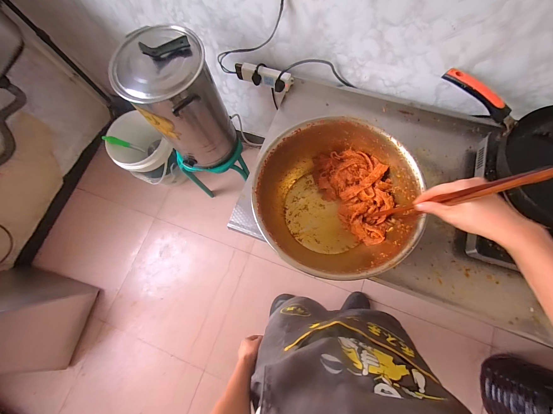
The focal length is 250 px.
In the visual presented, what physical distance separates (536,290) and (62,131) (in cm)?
206.0

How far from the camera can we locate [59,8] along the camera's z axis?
3.642 feet

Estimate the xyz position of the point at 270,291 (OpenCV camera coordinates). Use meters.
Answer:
(-0.031, 0.472, 1.376)

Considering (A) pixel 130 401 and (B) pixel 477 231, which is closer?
(B) pixel 477 231

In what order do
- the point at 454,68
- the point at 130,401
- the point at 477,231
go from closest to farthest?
the point at 477,231, the point at 454,68, the point at 130,401

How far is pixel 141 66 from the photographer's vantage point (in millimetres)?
683

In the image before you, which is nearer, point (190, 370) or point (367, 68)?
point (367, 68)

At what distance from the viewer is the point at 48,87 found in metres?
1.333

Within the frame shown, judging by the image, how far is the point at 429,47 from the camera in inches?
24.93

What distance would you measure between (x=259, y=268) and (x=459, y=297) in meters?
0.948

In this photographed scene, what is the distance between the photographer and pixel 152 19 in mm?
938

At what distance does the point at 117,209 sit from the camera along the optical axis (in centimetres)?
156.2

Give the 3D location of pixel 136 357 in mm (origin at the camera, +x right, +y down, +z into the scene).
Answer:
(-779, 839, 1363)

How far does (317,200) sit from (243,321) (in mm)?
919

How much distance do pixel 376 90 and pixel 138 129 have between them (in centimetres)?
134.3

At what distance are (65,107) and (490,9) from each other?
6.328ft

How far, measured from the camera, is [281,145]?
0.640m

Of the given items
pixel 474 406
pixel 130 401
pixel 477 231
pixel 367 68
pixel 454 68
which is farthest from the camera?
pixel 130 401

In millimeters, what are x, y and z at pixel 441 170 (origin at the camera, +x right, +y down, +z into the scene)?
(507, -113, 757)

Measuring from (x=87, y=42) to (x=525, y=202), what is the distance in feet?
6.048

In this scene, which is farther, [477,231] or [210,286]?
[210,286]

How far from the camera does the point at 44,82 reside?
1311 millimetres

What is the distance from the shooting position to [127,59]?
26.81 inches
